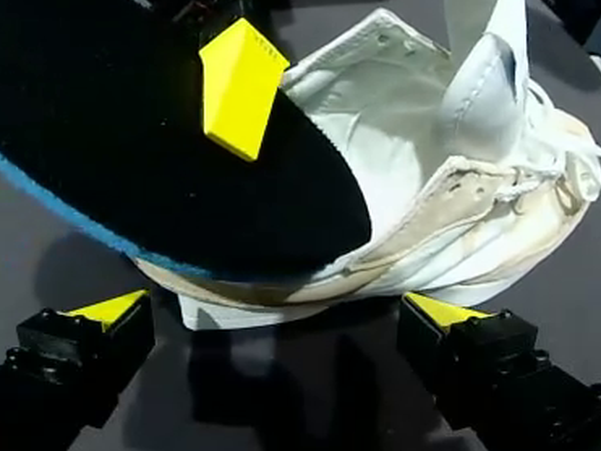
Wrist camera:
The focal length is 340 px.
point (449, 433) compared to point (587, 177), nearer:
point (587, 177)
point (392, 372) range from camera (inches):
6.7
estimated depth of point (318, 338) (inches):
7.1
